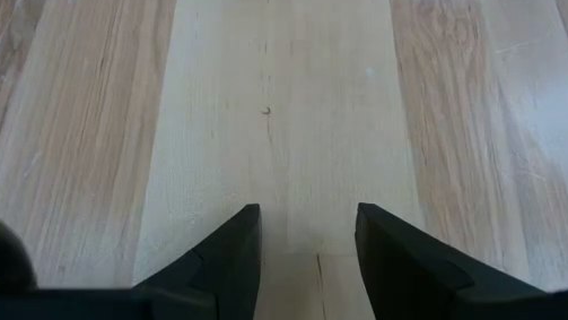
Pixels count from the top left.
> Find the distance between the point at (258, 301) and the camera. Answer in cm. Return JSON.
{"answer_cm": 11.5}
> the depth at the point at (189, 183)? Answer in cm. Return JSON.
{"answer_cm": 12.1}
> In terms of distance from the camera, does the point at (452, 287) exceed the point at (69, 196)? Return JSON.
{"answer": false}
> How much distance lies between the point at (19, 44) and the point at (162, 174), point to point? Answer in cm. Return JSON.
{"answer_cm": 6.7}
